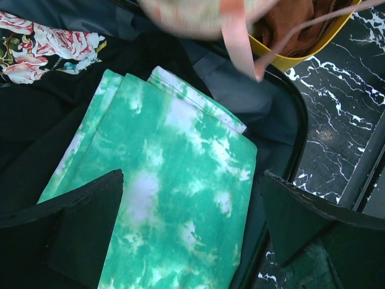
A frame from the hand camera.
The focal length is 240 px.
gap between jaw tips and the black rose-print garment at pixel column 36, row 42? Give it in cm.
=> Approximately 27.4 cm.
